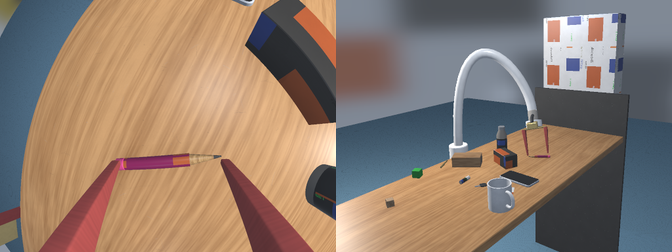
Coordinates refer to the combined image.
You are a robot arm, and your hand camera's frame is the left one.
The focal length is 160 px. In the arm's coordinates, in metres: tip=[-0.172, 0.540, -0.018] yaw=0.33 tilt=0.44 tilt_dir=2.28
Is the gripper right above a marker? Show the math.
Marker: pixel (164, 161)
Where the gripper would land: (171, 162)
Error right in the picture ~ -0.006 m
Error up in the picture ~ 0.001 m
Picture right, in the arm's axes = (cos(yaw), sin(yaw)) = (cos(0.33), sin(0.33)) = (0.946, 0.324)
Picture up, in the arm's axes = (-sin(yaw), cos(yaw)) = (-0.324, 0.946)
Move = error right * picture right + error up * picture up = -0.006 * (0.946, 0.324) + 0.001 * (-0.324, 0.946) = (-0.006, -0.001) m
Goal = tip + move = (-0.172, 0.540) + (-0.006, -0.001) = (-0.178, 0.539) m
Distance to move = sqrt((-0.006)**2 + (-0.001)**2) = 0.006 m
Lined up (within 0.02 m)? 0.006 < 0.02, so yes
